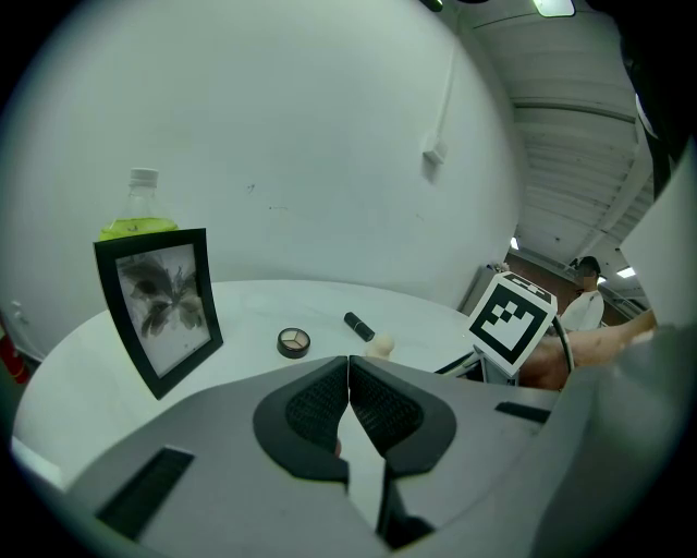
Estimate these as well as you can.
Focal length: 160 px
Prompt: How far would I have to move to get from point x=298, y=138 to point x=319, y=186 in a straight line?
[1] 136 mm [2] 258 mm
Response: [1]

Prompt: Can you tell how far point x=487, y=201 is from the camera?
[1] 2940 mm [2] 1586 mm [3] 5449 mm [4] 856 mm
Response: [4]

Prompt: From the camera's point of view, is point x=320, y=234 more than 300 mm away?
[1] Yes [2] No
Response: [1]

